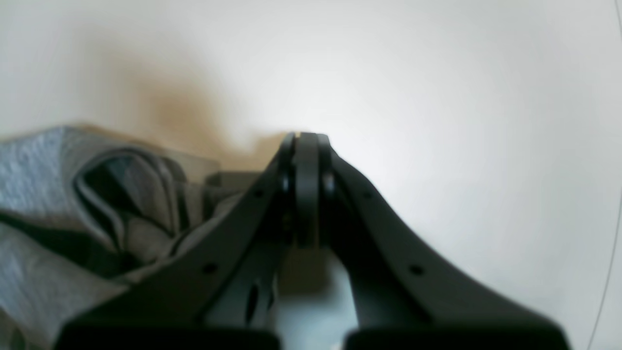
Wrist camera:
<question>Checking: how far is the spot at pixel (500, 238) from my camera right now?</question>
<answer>11.7cm</answer>
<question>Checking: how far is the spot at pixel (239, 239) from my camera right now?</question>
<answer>6.6cm</answer>
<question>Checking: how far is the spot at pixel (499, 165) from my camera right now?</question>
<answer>11.2cm</answer>
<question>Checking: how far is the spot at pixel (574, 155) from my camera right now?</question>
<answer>11.5cm</answer>
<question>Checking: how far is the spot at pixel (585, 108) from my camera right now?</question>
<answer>11.2cm</answer>
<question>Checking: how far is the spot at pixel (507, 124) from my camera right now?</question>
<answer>10.9cm</answer>
